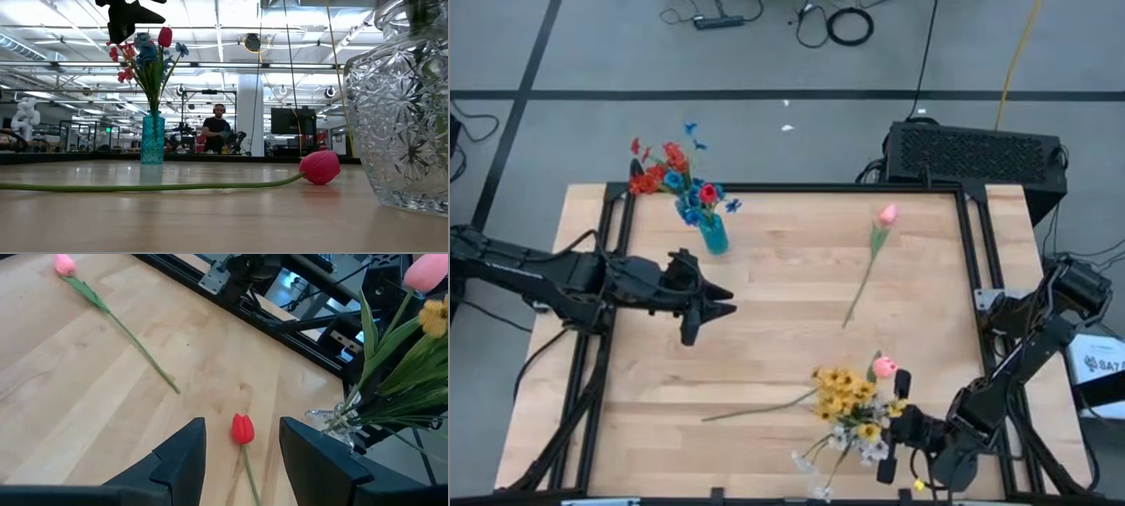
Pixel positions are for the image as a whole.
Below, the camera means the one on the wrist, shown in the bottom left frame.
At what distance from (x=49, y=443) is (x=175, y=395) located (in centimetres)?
18.3

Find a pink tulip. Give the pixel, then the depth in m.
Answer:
(65, 262), 0.471 m

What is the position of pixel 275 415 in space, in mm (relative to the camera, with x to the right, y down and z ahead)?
(96, 68, 503)

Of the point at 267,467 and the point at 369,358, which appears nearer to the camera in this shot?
the point at 369,358

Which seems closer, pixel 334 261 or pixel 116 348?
pixel 116 348

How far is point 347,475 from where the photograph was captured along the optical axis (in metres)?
0.062

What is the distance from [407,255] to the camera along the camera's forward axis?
1.315 ft

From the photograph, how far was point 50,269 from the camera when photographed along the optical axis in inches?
18.79

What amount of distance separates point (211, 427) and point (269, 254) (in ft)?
1.239

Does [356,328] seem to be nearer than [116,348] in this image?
Yes

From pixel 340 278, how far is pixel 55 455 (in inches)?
45.63

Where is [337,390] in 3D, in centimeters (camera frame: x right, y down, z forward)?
(27.9, 2.6, 66.5)

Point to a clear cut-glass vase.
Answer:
(335, 418)

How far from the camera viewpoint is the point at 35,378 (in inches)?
13.34

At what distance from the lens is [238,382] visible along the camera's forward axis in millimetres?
516

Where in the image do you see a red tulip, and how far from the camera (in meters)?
(241, 429), 0.408 meters

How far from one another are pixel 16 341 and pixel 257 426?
384mm

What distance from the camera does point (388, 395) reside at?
1.125 ft

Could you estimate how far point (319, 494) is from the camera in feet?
0.238

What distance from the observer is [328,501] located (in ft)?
0.226
